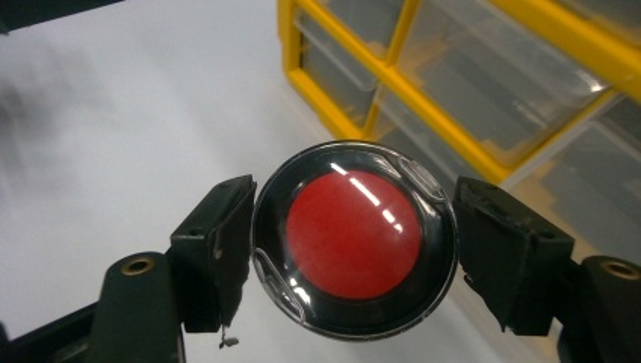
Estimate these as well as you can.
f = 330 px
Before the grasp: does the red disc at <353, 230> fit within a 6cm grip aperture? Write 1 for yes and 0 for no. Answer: 1
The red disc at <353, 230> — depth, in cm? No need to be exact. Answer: 8
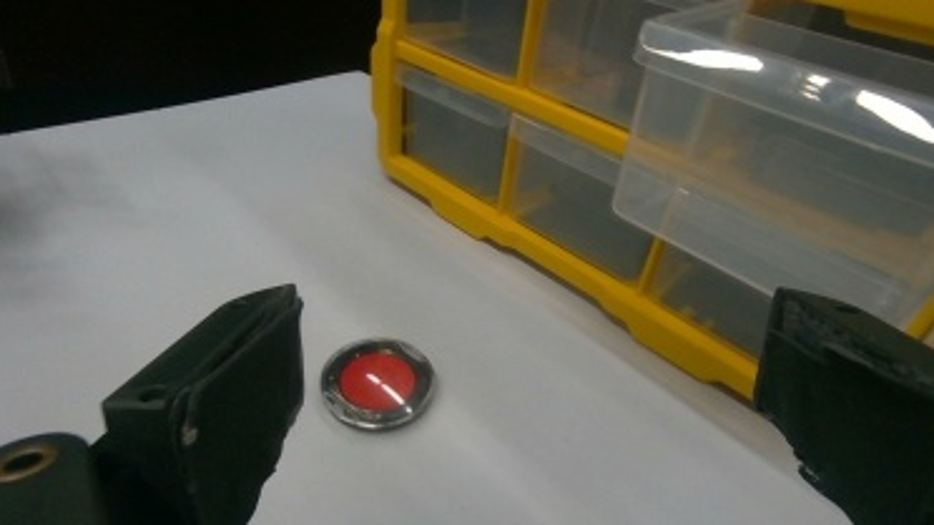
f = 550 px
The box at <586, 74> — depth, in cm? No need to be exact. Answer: 32
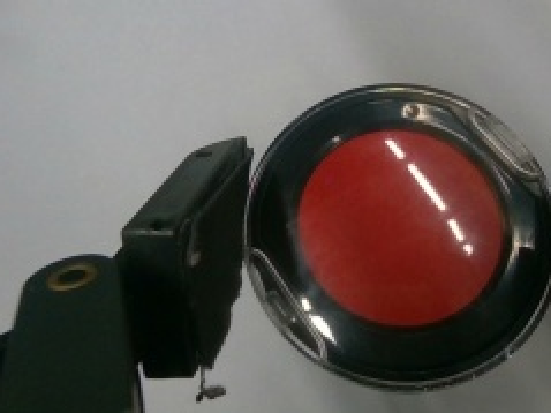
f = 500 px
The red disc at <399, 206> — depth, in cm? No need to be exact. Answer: 8
